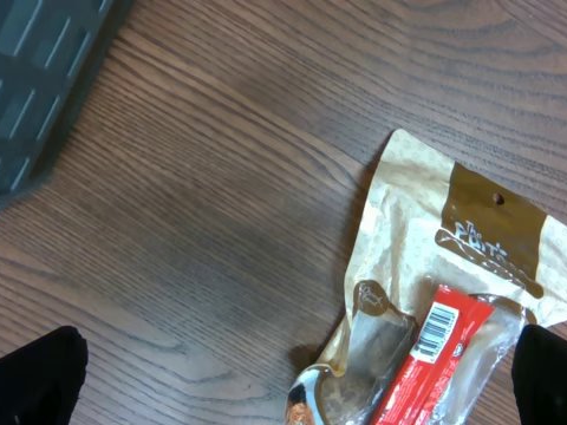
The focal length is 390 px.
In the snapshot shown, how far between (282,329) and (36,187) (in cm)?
18.0

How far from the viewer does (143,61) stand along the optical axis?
0.787ft

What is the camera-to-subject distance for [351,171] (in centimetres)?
24.2

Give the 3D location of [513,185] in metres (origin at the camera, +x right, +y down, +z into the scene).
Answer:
(0.146, -0.017, 0.240)

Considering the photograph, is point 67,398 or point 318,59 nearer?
point 67,398

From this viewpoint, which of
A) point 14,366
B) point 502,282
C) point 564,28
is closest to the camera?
point 14,366

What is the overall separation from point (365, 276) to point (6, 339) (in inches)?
9.59

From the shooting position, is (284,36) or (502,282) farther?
(284,36)

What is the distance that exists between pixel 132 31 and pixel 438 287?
235 mm

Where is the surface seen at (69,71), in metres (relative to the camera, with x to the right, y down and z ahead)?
(-0.108, -0.071, 0.193)

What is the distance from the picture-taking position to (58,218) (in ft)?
0.824

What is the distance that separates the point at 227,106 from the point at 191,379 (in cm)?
18.2

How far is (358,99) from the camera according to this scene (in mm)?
238

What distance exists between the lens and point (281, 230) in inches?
9.73

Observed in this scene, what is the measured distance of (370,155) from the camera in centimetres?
24.1

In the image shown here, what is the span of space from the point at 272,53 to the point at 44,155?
0.147 meters

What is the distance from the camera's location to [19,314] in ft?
0.847

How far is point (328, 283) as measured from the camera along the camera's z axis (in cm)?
24.9

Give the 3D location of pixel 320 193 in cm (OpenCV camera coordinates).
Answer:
(2.4, -1.2, 24.4)

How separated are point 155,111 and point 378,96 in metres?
0.140

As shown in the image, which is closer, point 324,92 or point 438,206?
point 438,206

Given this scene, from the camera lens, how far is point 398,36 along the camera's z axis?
0.234 m

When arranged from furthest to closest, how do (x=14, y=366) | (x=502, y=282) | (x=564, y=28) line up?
1. (x=564, y=28)
2. (x=502, y=282)
3. (x=14, y=366)
